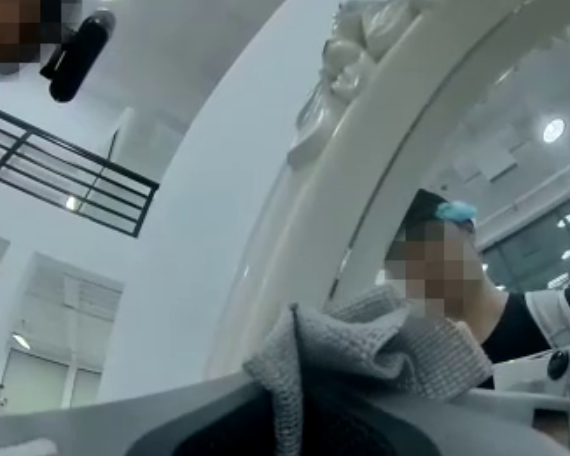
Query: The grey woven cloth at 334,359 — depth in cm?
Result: Around 9.1 cm.
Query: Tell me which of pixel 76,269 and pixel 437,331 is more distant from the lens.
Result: My answer is pixel 76,269.
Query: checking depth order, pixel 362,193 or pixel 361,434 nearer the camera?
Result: Pixel 361,434 is the nearer one.
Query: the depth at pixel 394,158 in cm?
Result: Looks like 12.4 cm.
